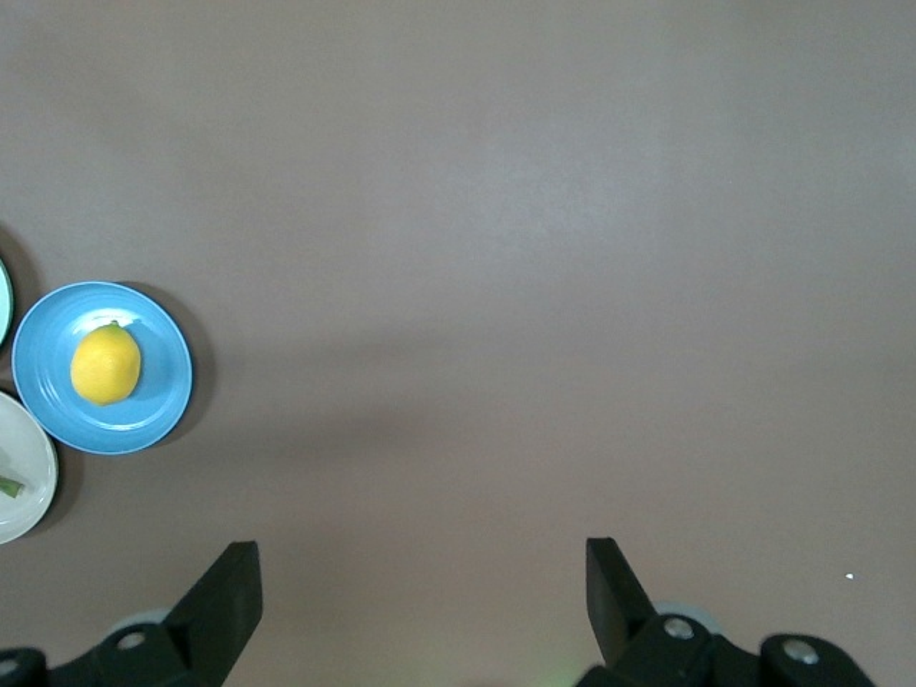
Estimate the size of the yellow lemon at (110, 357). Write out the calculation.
Actual size ≈ 8.4 cm
Opposite edges: (89, 401), (125, 329)
Size in pixels = √((125 − 89)² + (401 − 329)²) = 80 px
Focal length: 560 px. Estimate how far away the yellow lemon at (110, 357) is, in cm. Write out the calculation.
Depth = focal length × actual size / size in pixels = 560 × 8.4 / 80 = 58.8 cm
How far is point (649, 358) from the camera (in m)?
0.651
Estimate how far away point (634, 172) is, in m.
0.620
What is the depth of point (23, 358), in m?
0.614
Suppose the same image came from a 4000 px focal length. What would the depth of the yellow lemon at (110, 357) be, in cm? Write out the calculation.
Depth = focal length × actual size / size in pixels = 4000 × 8.4 / 80 = 420.0 cm
